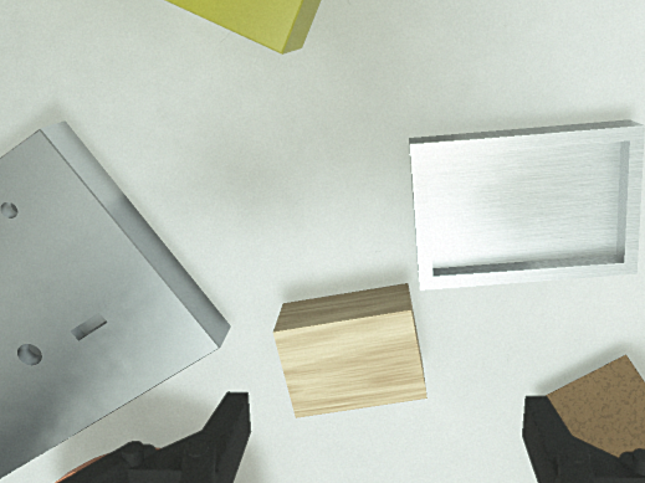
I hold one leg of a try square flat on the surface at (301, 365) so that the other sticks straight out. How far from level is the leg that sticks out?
Around 90°
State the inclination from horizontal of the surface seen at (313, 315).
Around 90°
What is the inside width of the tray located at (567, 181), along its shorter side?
Around 4.6 centimetres
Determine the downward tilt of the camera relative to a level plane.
Around 68°
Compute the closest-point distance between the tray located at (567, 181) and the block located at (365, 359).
Around 0.5 centimetres
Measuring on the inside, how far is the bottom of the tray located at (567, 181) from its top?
Around 0.8 centimetres
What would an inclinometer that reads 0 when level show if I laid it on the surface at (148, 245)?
Around 90°
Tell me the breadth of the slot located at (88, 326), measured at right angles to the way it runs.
Around 0.5 centimetres
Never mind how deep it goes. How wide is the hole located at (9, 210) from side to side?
Around 0.6 centimetres
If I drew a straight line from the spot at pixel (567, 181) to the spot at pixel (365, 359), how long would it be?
Around 10.0 centimetres
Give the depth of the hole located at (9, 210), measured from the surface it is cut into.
Around 0.6 centimetres
